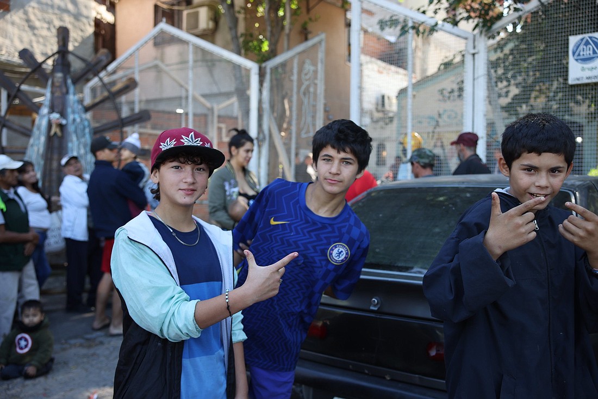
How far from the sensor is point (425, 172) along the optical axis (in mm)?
5969

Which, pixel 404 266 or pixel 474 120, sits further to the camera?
pixel 474 120

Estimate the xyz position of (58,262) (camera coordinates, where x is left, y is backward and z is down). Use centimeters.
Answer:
(331, -720, 87)

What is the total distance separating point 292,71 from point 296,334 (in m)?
7.86

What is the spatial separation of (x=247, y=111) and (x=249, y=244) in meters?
6.71

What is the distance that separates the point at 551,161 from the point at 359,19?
251 inches

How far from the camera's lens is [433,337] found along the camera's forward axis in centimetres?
251

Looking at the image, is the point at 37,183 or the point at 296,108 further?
the point at 296,108

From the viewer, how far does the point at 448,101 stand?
697 centimetres

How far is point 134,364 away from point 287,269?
0.88 meters

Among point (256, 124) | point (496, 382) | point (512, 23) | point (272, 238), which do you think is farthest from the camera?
point (256, 124)

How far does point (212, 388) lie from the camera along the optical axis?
1869 millimetres

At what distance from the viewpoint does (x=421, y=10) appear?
25.5ft

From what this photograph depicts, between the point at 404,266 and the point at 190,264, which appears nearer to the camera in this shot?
the point at 190,264

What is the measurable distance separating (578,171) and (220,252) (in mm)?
5338

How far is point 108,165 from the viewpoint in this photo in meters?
5.73

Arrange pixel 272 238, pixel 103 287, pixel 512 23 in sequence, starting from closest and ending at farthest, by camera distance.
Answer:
pixel 272 238 < pixel 103 287 < pixel 512 23

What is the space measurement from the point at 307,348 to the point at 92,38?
12.0 m

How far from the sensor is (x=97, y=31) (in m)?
13.1

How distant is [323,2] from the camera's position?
1361 cm

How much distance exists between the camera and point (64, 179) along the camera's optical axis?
20.6 ft

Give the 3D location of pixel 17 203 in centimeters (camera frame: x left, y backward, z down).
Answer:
(268, -497, 4)

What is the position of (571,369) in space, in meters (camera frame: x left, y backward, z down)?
(-0.90, -1.72, 0.56)
